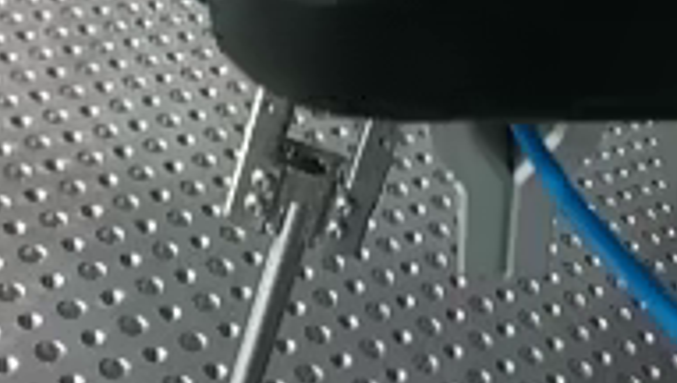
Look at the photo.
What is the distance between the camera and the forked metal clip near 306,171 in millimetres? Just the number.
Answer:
239
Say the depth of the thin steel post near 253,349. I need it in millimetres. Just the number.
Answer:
271
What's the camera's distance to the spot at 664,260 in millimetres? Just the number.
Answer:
470
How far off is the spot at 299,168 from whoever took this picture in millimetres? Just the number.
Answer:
239
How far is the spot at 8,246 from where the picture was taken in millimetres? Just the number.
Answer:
374
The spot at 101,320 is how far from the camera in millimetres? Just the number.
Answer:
357
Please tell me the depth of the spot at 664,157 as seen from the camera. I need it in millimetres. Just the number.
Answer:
545
